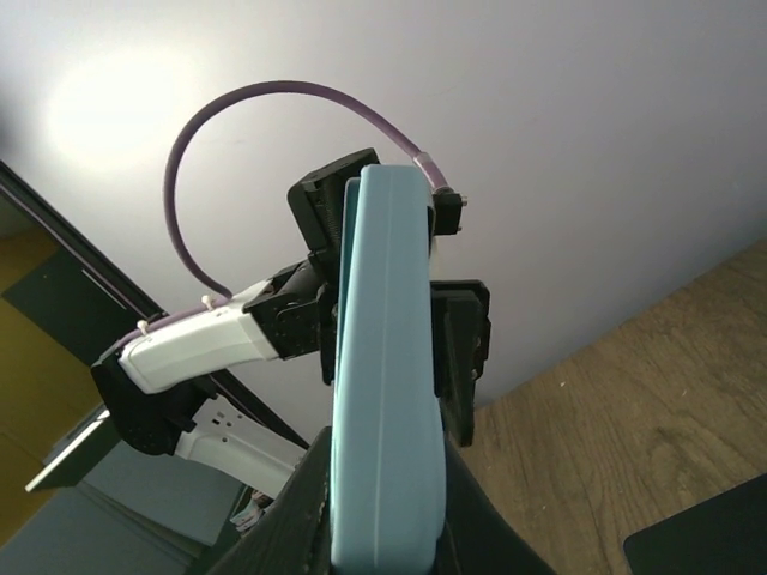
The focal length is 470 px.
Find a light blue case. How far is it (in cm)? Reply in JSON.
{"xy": [387, 452], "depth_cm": 5.8}
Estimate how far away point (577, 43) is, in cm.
59.0
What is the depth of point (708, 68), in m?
0.58
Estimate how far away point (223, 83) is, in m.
0.65
